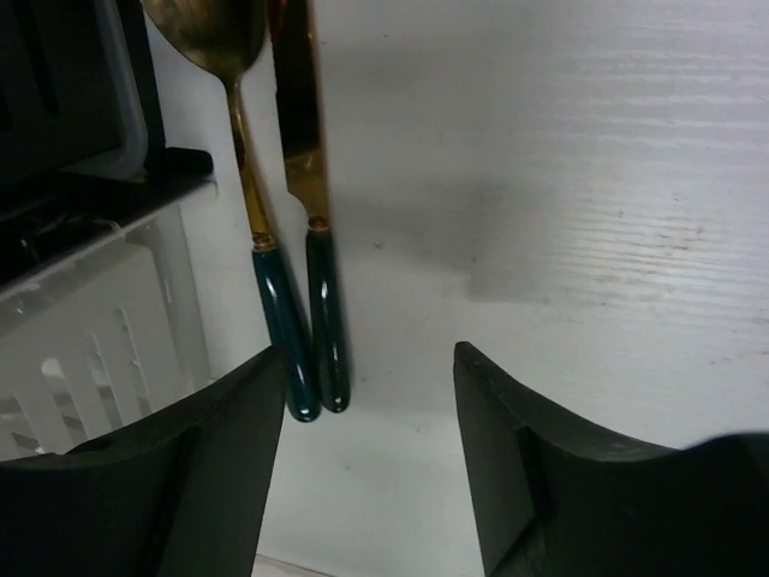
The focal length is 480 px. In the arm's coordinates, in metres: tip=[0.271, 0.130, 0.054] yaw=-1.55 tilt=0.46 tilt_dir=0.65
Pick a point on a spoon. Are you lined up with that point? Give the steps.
Spoon: at (220, 35)
Spot straight below the gripper: (395, 305)
Offset right in the image ≈ -0.048 m
Offset up in the image ≈ 0.088 m
Image right, in the arm's axes = (cos(yaw), sin(yaw)) = (cos(-1.55), sin(-1.55)) = (0.021, -1.000)
Image up, in the arm's axes = (-sin(yaw), cos(yaw)) = (1.000, 0.021)
Move = offset right × image right + offset up × image up = -0.048 × (0.021, -1.000) + 0.088 × (1.000, 0.021) = (0.087, 0.050) m
New position = tip + move = (0.271, 0.130) + (0.087, 0.050) = (0.358, 0.180) m
Length of the move = √(0.087² + 0.050²) = 0.100 m
Lined up (within 0.02 m)? 0.100 ≥ 0.02, so no
